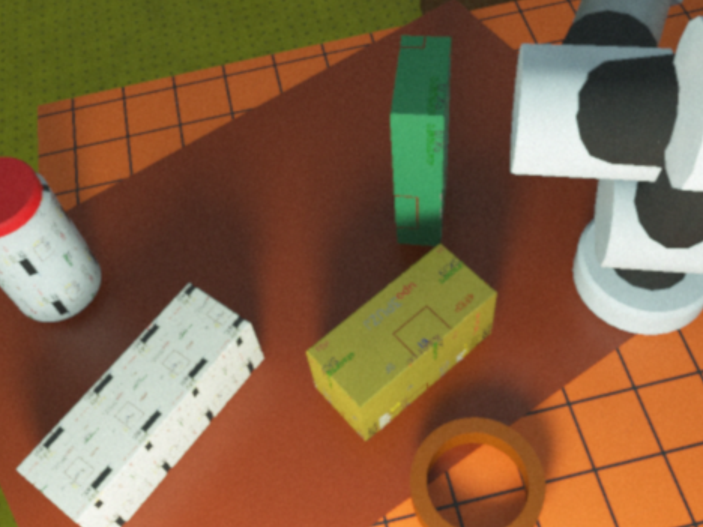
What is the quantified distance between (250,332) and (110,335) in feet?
0.497

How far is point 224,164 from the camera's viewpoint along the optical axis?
83.2cm

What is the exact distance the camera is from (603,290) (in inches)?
27.07

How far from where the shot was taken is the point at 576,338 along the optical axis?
705mm

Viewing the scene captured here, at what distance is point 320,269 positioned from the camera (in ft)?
2.492

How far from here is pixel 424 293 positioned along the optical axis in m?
0.656

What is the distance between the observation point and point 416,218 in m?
0.727

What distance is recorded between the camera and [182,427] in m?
0.653

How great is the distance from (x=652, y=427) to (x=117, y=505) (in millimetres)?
418

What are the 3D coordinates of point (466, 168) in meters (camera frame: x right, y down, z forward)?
(0.112, -0.092, 0.806)

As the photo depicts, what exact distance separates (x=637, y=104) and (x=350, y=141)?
1.322 ft

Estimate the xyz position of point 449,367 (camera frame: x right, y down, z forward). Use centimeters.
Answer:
(8.2, 8.6, 69.6)

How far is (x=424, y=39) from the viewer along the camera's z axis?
0.651 metres

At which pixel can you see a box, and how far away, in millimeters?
[421,137], 632 millimeters
